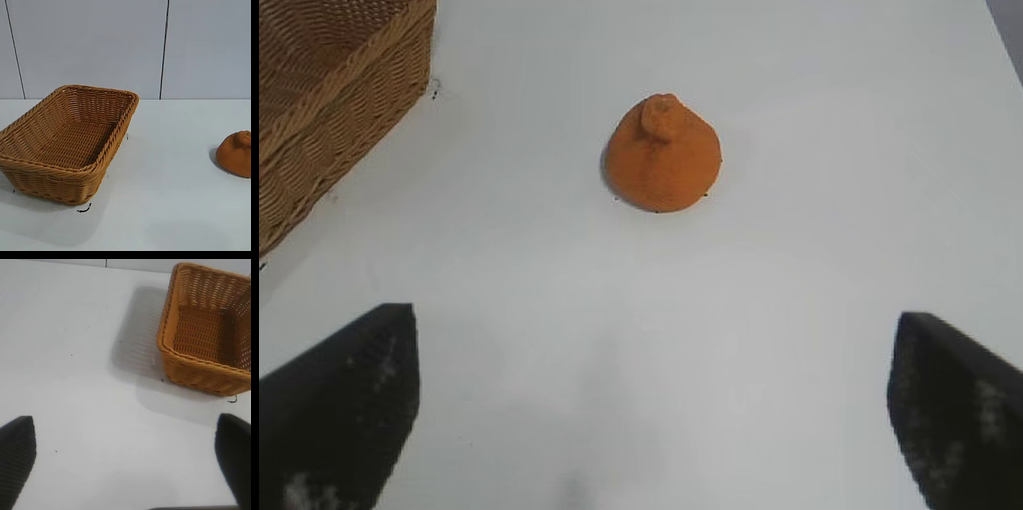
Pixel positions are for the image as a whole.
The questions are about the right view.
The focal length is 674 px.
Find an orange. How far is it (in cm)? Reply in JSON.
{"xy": [664, 154], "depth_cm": 44.7}
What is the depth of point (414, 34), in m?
0.501
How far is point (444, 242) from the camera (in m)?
0.459
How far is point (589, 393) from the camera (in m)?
0.377
